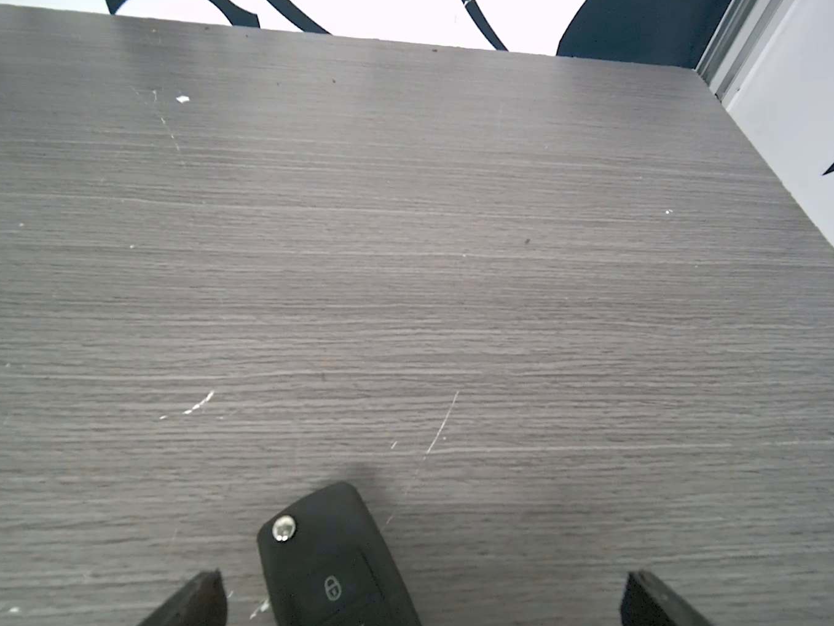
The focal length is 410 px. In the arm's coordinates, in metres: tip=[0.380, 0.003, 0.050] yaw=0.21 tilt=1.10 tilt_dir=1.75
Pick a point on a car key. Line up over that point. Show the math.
Car key: pixel (350, 625)
Spot straight below the gripper: (433, 613)
Error right in the image ≈ -0.023 m
Error up in the image ≈ -0.004 m
Image right, in the arm's axes = (cos(yaw), sin(yaw)) = (cos(0.21), sin(0.21)) = (0.978, 0.208)
Image up, in the arm's axes = (-sin(yaw), cos(yaw)) = (-0.208, 0.978)
Move = error right × image right + error up × image up = -0.023 × (0.978, 0.208) + (-0.004) × (-0.208, 0.978) = (-0.022, -0.009) m
Target = tip + move = (0.380, 0.003) + (-0.022, -0.009) = (0.358, -0.006) m
Distance to move = √((-0.022)² + (-0.009)²) = 0.024 m
Lined up already (within 0.02 m)? 0.024 ≥ 0.02, so no
